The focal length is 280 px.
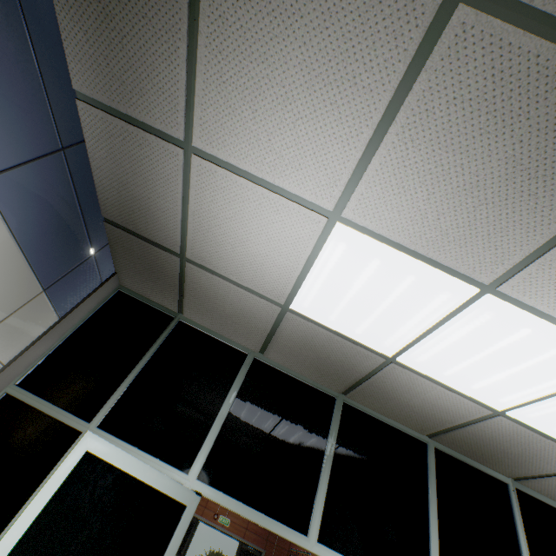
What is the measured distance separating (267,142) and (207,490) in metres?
2.58

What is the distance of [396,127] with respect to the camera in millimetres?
1278

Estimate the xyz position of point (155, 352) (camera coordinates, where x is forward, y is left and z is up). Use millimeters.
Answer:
(2809, 1233, -750)

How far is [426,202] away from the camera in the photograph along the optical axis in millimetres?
1448

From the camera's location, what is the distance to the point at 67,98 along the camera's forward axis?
1.72 metres

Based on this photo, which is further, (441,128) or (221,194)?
(221,194)

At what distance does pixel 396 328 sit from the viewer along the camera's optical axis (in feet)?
6.93

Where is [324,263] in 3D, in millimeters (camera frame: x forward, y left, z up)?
(1942, -325, 100)

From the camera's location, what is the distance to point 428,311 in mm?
1901

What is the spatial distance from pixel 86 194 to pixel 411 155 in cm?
230

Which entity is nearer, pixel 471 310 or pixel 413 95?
pixel 413 95

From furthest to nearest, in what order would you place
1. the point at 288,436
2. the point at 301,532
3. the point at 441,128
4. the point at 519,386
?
the point at 288,436 → the point at 301,532 → the point at 519,386 → the point at 441,128

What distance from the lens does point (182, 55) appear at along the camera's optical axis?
1.39 metres

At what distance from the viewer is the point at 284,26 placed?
1.18 meters

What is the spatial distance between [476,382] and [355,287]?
1.28m

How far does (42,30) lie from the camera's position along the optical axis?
4.74ft

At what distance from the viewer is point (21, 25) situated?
53.5 inches

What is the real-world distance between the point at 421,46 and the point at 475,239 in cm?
94

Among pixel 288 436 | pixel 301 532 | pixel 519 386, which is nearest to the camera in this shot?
pixel 519 386

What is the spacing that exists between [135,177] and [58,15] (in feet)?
2.85

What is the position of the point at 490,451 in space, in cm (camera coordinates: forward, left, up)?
(277, -211, -172)

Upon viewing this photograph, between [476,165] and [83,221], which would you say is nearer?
[476,165]

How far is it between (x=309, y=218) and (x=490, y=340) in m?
1.48
